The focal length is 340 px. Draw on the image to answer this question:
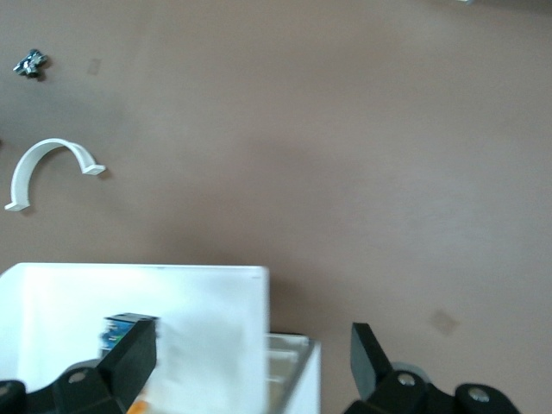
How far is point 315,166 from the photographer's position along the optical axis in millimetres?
482

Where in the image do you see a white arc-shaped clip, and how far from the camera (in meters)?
[24, 173], 0.598 meters

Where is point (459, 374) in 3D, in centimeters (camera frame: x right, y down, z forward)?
(22.8, 21.0, 41.7)

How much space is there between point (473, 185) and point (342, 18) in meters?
0.303

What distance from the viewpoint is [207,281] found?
28.1cm

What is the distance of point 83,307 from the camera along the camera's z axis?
0.316 meters

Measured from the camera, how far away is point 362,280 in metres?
0.454

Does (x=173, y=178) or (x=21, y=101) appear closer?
(x=173, y=178)

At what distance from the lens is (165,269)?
29.2 centimetres

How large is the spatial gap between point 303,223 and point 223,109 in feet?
0.721

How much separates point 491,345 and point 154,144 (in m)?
0.560

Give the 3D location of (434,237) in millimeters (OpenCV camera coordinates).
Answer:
(205, 38, 436)

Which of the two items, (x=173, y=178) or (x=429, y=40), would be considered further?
(x=173, y=178)

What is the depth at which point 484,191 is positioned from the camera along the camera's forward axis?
0.426 meters

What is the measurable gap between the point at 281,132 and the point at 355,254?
0.681 ft

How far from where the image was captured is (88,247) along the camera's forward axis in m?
0.563

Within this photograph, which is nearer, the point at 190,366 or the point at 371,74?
the point at 190,366

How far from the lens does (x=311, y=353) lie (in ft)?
1.334
